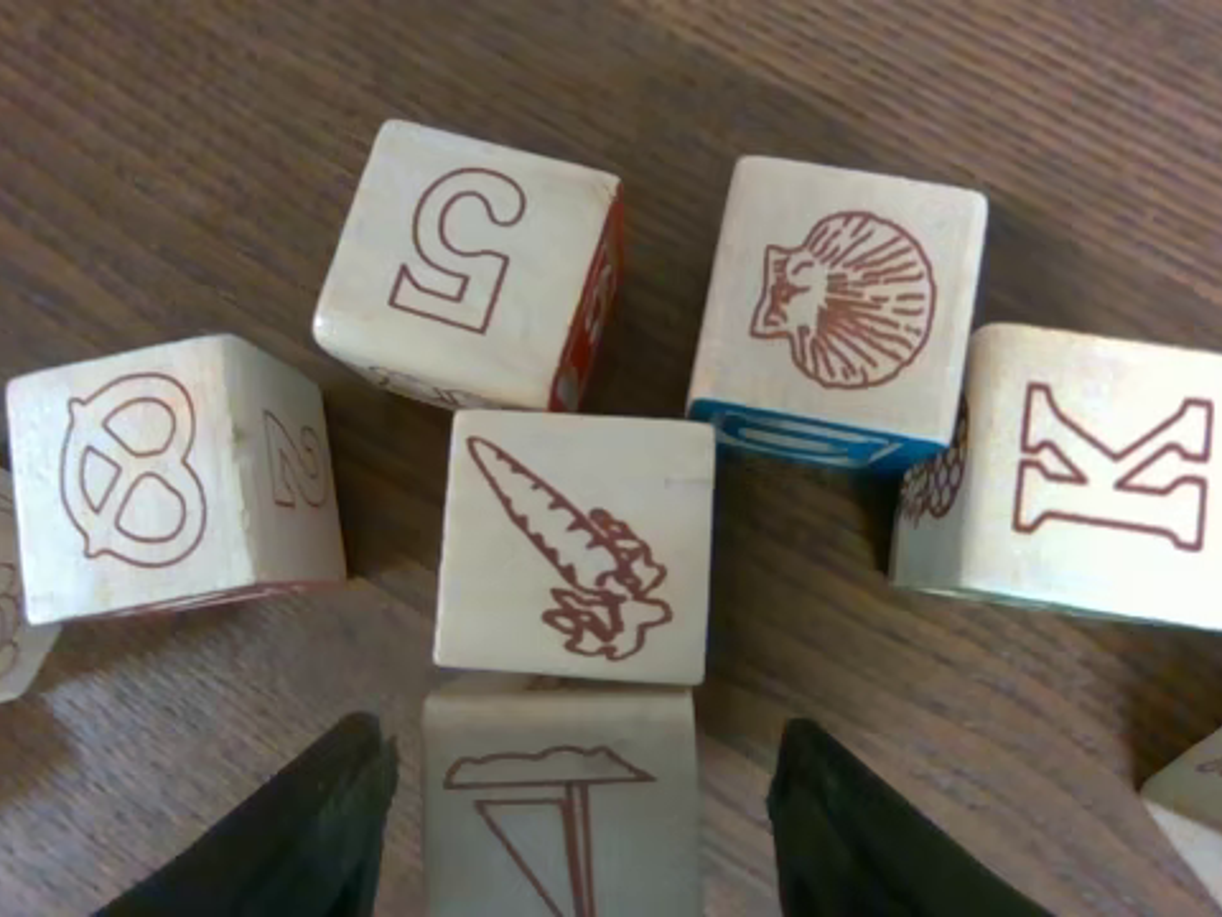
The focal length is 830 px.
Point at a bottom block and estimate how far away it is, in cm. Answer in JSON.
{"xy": [563, 798], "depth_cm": 8.6}
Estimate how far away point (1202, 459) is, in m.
0.09
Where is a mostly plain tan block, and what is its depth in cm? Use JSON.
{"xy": [179, 513], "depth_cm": 9.7}
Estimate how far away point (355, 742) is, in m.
0.09
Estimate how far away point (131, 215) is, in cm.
13.7
